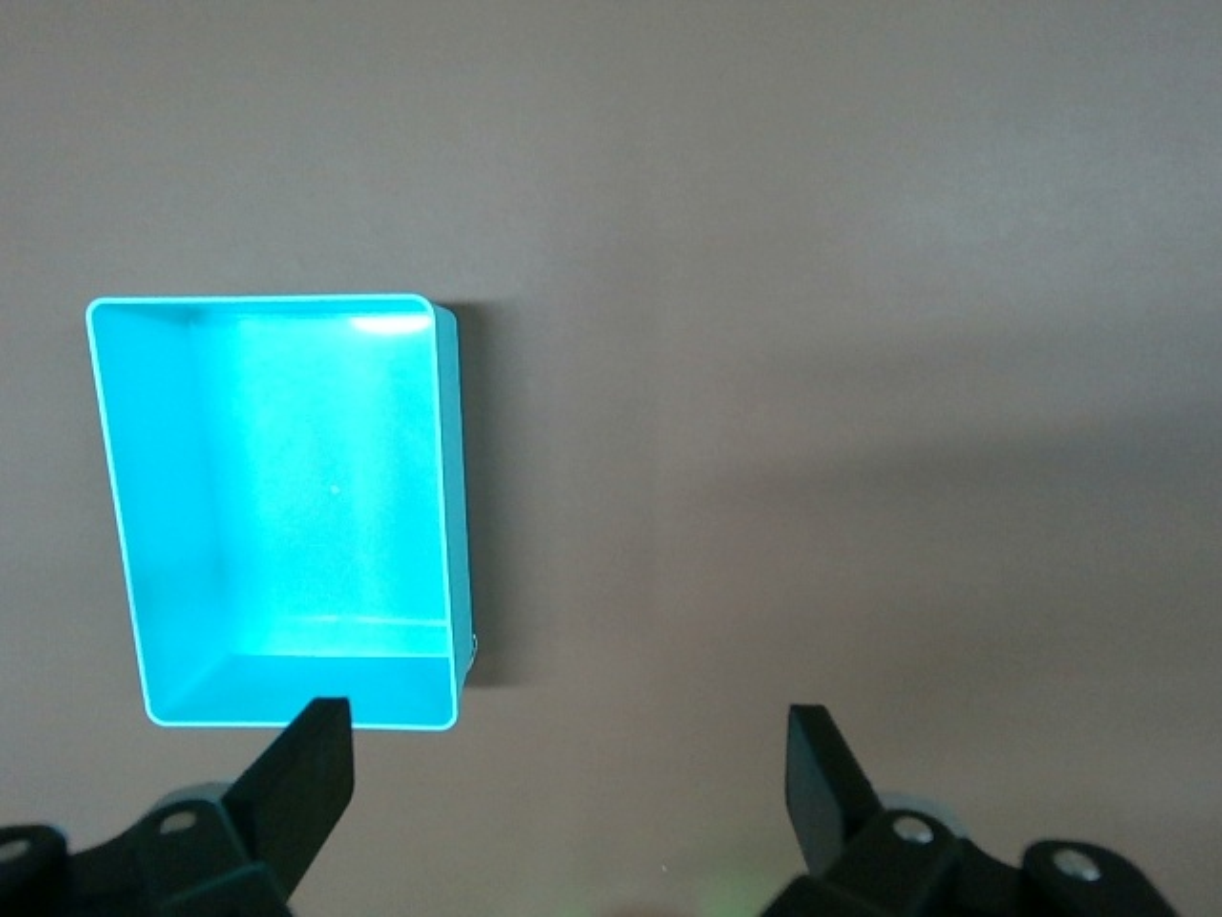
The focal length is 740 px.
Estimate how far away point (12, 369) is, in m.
0.61
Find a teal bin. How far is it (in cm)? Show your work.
Pixel: (445, 478)
Edges: (117, 522), (466, 504)
Apparent size = sqrt((466 - 117)^2 + (522 - 504)^2) = 349 px
Actual size: about 25.1 cm
Distance = focal length * actual size / apparent size = 740 * 25.1 / 349 = 53.2 cm
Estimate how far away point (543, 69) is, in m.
0.55
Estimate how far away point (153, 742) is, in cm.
67.9
